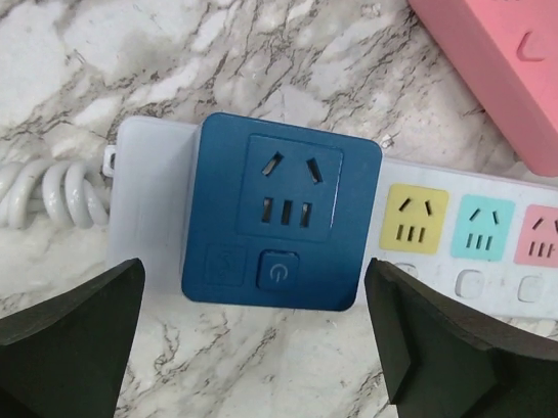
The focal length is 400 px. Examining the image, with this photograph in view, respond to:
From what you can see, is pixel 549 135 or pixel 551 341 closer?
pixel 551 341

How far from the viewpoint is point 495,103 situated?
0.690 ft

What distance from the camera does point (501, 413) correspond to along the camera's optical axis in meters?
0.065

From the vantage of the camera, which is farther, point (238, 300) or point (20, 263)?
point (20, 263)

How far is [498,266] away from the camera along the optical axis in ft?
0.723

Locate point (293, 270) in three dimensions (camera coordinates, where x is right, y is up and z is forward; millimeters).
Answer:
(5, -20, 129)

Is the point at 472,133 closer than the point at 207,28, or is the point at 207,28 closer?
the point at 207,28

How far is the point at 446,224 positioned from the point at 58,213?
0.185 m

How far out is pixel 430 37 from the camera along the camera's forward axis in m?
0.222

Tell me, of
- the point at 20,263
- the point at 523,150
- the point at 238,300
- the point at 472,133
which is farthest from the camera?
the point at 472,133

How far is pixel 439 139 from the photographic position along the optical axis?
0.234 metres

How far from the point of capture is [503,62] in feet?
0.628

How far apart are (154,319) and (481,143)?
214 mm

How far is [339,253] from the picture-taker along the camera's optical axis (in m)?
0.133

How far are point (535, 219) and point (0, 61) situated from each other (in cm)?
28.0

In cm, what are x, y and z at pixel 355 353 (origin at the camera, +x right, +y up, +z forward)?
(4.7, -8.9, 24.4)

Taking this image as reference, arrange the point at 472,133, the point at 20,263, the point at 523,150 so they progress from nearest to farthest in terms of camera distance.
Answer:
the point at 20,263
the point at 523,150
the point at 472,133

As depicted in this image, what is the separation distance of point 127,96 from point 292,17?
0.091 m

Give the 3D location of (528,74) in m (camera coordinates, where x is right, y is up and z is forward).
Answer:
(0.119, 0.064, 0.192)

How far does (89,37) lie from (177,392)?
19.0 centimetres

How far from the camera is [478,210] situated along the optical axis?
8.34 inches

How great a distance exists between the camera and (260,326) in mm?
227
